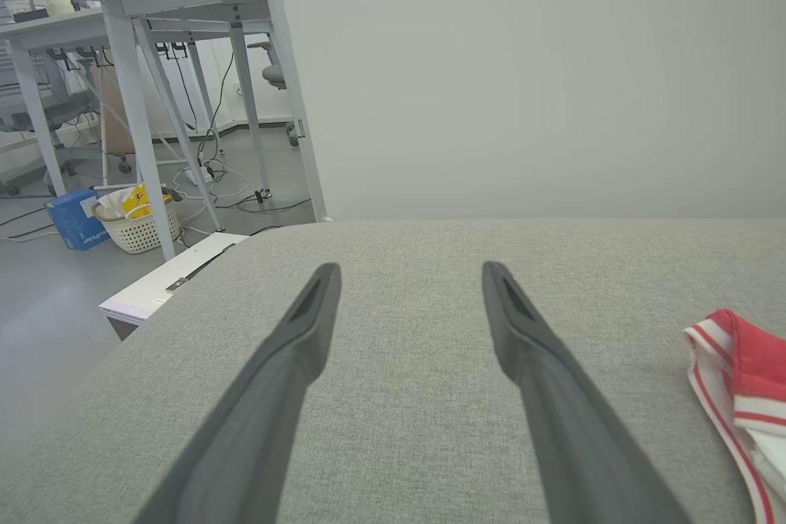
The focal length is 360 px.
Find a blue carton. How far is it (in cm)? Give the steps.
Pixel: (68, 209)
Edges: (68, 194), (89, 247)
Apparent span = sqrt((89 - 68)**2 + (247 - 194)**2) = 57 px
Physical span ~ 22.1 cm
Depth = focal length * physical span / apparent span = 360 * 22.1 / 57 = 139.6 cm
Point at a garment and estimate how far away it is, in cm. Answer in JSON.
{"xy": [780, 399], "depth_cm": 17.8}
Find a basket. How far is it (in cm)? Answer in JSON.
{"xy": [133, 233], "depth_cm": 127.9}
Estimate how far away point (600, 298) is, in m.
0.302
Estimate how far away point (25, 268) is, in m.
1.407
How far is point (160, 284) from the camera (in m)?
0.774
